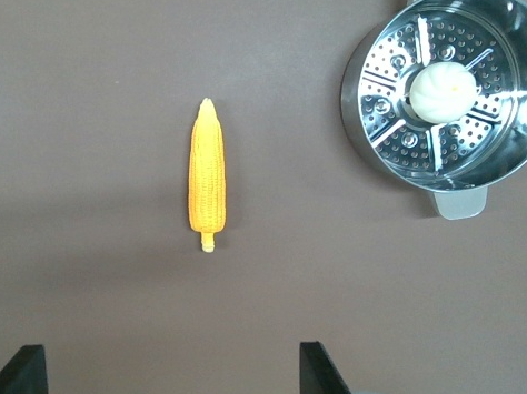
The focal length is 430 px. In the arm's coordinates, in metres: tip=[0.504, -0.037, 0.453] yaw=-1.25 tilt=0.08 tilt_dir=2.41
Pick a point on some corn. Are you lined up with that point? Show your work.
Corn: at (206, 175)
Spot straight below the gripper: (212, 191)
Error right in the picture ≈ -0.008 m
Error up in the picture ≈ 0.021 m
Picture right, in the arm's axes = (cos(yaw), sin(yaw)) = (cos(-1.25), sin(-1.25)) = (0.315, -0.949)
Picture up, in the arm's axes = (-sin(yaw), cos(yaw)) = (0.949, 0.315)
Move = error right × picture right + error up × picture up = -0.008 × (0.315, -0.949) + 0.021 × (0.949, 0.315) = (0.017, 0.014) m
New position = tip + move = (0.504, -0.037) + (0.017, 0.014) = (0.521, -0.023) m
Length of the move = √(0.017² + 0.014²) = 0.022 m
Lined up (within 0.02 m)? 0.022 ≥ 0.02, so no
